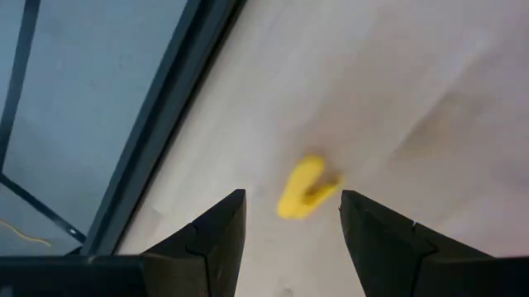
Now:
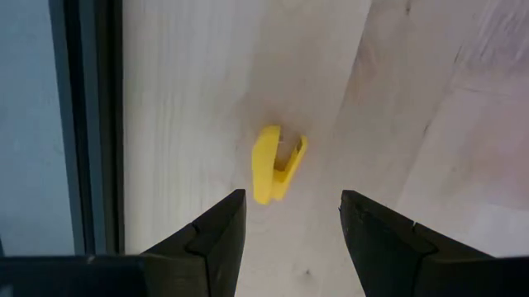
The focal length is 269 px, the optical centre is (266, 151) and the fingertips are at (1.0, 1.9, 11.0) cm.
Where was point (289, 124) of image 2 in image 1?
[334, 161]
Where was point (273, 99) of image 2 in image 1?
[328, 136]
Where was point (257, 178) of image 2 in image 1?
[286, 196]
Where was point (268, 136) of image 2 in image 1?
[312, 166]
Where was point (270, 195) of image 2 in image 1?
[294, 213]
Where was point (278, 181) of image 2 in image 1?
[303, 203]
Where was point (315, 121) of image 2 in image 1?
[356, 167]
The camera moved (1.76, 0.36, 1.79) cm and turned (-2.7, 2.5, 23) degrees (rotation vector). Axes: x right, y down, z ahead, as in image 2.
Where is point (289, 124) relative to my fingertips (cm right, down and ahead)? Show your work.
Same point in image 1: (334, 161)
Lens distortion: small
With the camera's turn undone = (334, 161) rotated by (2.7, -2.5, -23) degrees = (318, 124)
Parallax in x = 318 - 289 = 29 px
Pixels from centre = 318 - 266 = 52 px
Depth = (focal length × move right - pixels from centre × move ahead) / parallax = (269 × 1.76 - 52 × 1.79) / 29 = (473.44 - 93.08) / 29 = 380.36 / 29 = 13.1 cm
Right of the camera = (x - centre x) × depth / focal length = (289 - 266) × 13.1 / 269 = 1.1 cm
Down from the camera = (y - centre y) × depth / focal length = (124 - 151) × 13.1 / 269 = -1.3 cm
From the fingertips = (right, down, depth) - fingertips = (1.1, -1.3, 13.1) - (1.0, 1.9, 11.0) = (0.1, -3.2, 2.1) cm
Is that point where the fingertips would close? no
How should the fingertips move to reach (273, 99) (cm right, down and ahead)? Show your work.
Same point in image 1: (328, 136)
Lens distortion: small
With the camera's turn undone = (328, 136) rotated by (2.7, -2.5, -23) degrees = (303, 103)
Parallax in x = 303 - 273 = 30 px
Pixels from centre = 303 - 266 = 37 px
Depth = (focal length × move right - pixels from centre × move ahead) / parallax = (269 × 1.76 - 37 × 1.79) / 30 = (473.44 - 66.23) / 30 = 407.21 / 30 = 13.6 cm
Right of the camera = (x - centre x) × depth / focal length = (273 - 266) × 13.6 / 269 = 0.4 cm
Down from the camera = (y - centre y) × depth / focal length = (99 - 151) × 13.6 / 269 = -2.6 cm
From the fingertips = (right, down, depth) - fingertips = (0.4, -2.6, 13.6) - (1.0, 1.9, 11.0) = (-0.6, -4.5, 2.6) cm
Is that point where the fingertips would close? no
